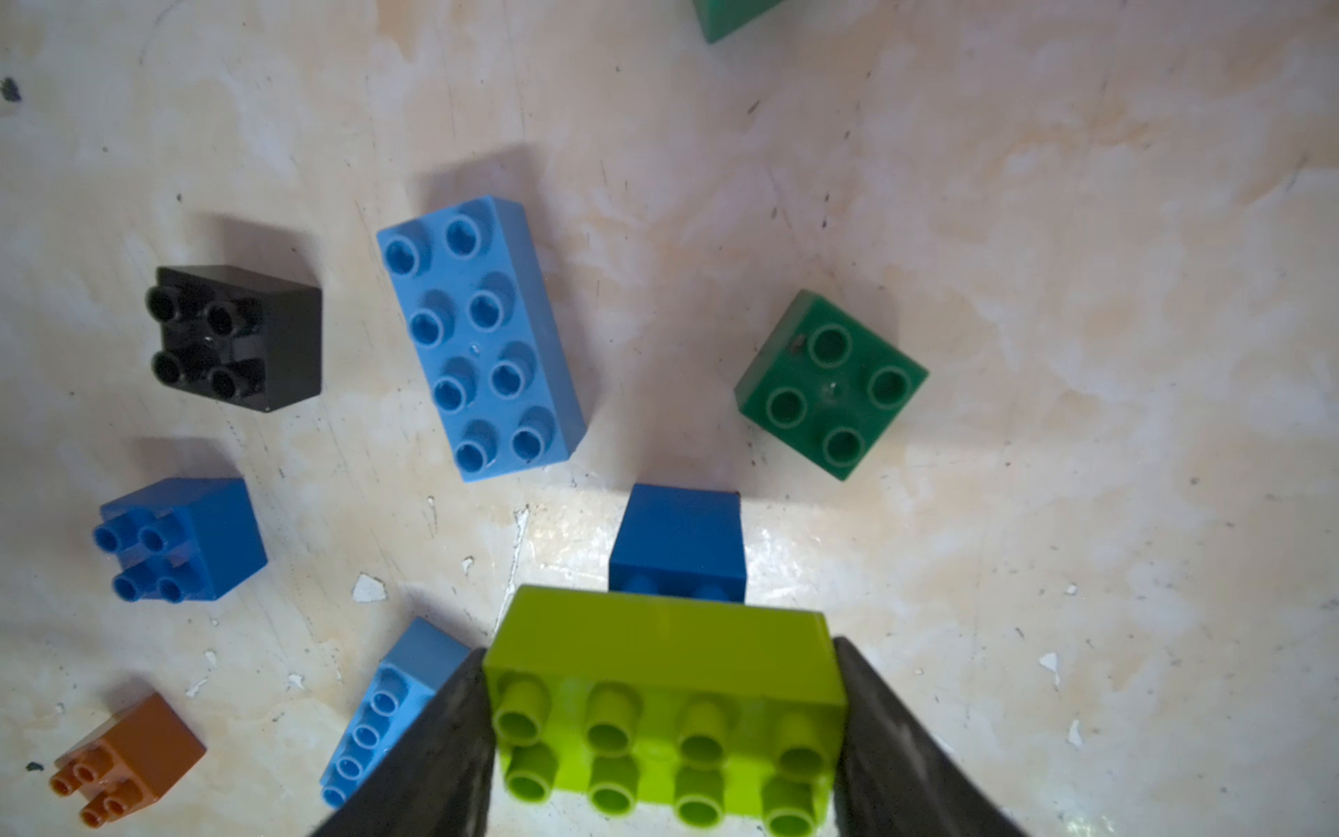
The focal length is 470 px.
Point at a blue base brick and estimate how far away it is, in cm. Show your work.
Location: (677, 536)
Opposite edges: (616, 537), (744, 548)
Size in pixels = √((744 − 616)² + (548 − 537)²) = 128 px
Physical size ≈ 3.2 cm
Depth = focal length × physical size ÷ size in pixels = 470 × 3.2 ÷ 128 = 11.8 cm
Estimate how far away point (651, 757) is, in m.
0.084
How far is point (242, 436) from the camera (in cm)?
15.6
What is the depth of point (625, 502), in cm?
14.7
